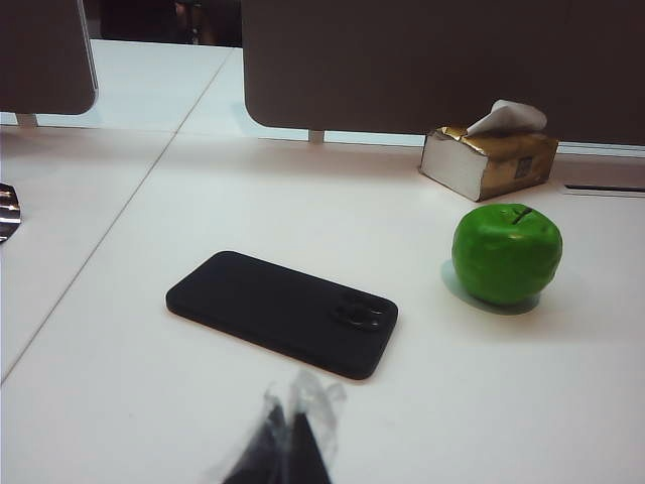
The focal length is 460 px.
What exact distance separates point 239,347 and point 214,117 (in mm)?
520

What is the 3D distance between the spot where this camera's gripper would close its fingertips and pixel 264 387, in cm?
19.8

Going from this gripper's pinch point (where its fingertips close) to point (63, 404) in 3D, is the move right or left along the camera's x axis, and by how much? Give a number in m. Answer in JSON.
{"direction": "left", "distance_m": 0.144}

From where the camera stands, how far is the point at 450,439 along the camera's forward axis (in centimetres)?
26.1

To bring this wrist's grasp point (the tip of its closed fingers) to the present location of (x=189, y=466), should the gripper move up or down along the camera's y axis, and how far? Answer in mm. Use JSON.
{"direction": "down", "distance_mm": 77}

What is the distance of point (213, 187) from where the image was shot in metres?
0.520

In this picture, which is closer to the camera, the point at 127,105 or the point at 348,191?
the point at 348,191

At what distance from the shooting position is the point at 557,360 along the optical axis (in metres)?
0.320

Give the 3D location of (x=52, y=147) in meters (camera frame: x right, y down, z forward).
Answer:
(-0.354, -0.122, 0.585)

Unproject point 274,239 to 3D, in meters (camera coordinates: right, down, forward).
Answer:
(-0.054, -0.004, 0.434)

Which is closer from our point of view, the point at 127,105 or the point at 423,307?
the point at 423,307

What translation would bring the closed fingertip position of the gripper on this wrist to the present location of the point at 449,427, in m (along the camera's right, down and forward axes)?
(0.079, 0.069, 0.173)

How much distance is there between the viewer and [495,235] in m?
0.336

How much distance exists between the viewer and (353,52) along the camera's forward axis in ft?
1.959

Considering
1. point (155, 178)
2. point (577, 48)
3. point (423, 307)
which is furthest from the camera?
point (577, 48)

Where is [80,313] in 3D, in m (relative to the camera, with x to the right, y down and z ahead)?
(-0.180, 0.050, 0.330)

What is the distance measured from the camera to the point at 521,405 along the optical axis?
0.934ft

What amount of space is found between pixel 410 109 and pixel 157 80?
0.543 metres

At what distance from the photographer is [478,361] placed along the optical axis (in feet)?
1.032

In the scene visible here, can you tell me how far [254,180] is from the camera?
0.541 metres

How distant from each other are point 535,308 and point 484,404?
0.398ft

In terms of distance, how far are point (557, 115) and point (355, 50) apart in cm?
30.9

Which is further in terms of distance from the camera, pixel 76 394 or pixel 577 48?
pixel 577 48

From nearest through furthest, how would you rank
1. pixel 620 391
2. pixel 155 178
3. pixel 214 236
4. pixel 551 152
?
pixel 620 391 → pixel 214 236 → pixel 155 178 → pixel 551 152

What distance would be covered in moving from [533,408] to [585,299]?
0.145 meters

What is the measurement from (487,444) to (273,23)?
52.4 centimetres

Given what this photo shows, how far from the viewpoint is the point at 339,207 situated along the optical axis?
499 mm
